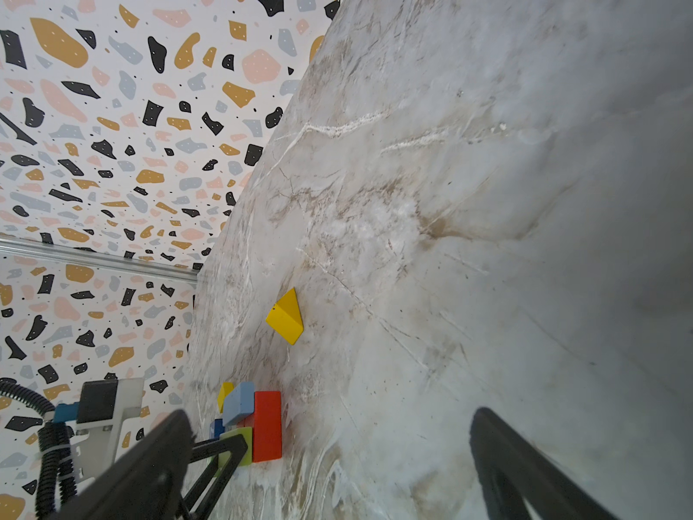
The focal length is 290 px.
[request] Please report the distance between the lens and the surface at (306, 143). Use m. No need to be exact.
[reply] Roughly 0.40m
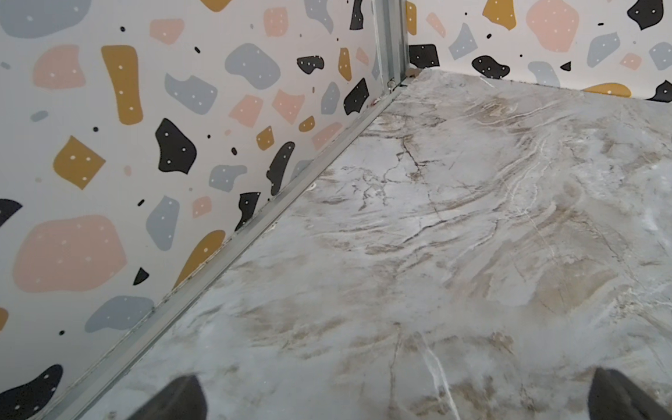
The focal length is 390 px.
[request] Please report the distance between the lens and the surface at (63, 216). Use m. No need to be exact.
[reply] Roughly 0.29m
